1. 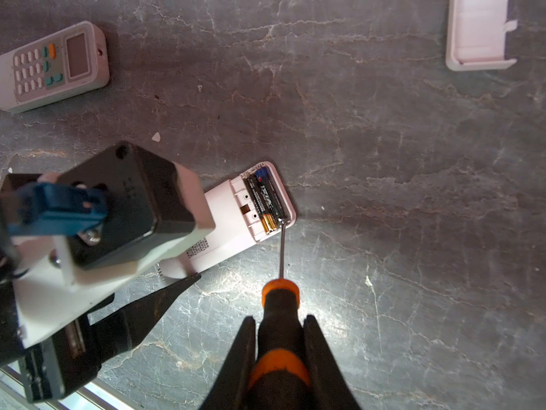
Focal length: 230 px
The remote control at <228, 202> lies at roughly 184 mm from the camera.
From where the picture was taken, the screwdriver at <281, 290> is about 96 mm away.
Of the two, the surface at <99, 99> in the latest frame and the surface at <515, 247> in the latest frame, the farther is the surface at <99, 99> in the latest frame.
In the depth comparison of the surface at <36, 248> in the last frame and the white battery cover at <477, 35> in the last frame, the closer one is the surface at <36, 248> in the last frame.
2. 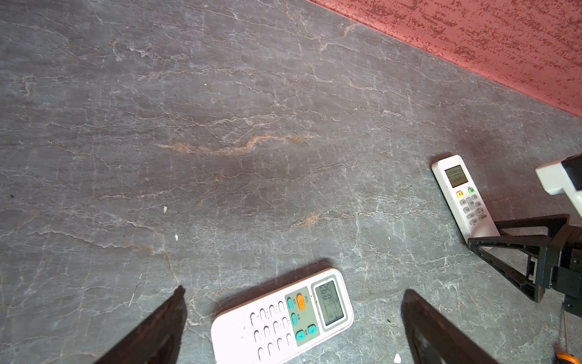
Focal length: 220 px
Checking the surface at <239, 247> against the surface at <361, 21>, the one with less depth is the surface at <239, 247>.
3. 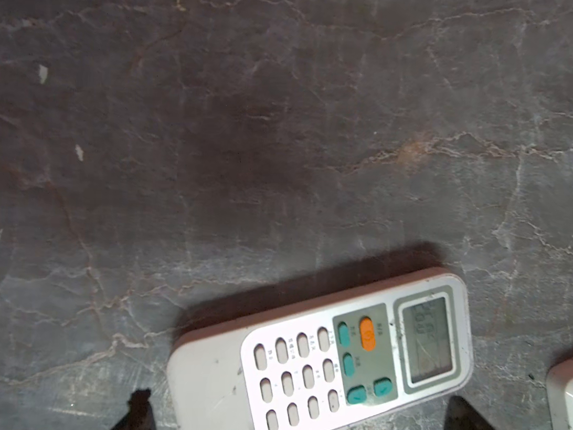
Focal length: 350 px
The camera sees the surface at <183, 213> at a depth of 152 mm.
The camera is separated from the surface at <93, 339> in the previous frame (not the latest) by 182 mm.
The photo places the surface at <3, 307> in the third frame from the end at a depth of 99 mm.
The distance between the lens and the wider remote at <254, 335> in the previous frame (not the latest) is 198 mm.
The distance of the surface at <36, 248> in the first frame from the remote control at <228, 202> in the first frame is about 116 mm.
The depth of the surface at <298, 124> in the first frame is 187 mm.
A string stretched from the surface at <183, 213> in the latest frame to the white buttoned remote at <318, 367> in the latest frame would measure 86 mm.
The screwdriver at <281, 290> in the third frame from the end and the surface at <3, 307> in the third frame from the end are 117 mm apart.
